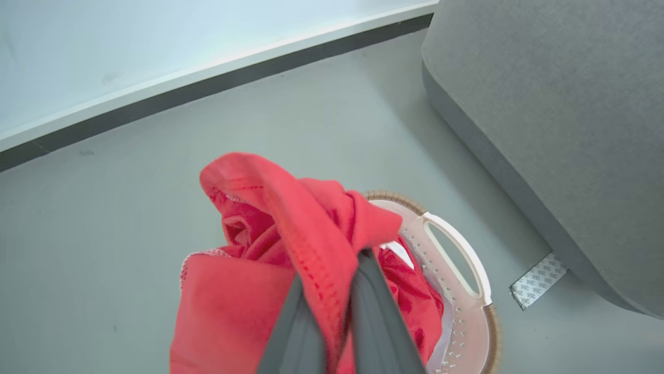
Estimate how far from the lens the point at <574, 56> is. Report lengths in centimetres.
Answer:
About 26 centimetres
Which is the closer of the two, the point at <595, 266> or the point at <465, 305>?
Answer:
The point at <465, 305>
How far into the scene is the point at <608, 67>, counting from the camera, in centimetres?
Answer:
About 24 centimetres
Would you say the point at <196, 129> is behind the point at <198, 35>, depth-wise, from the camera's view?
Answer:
Yep
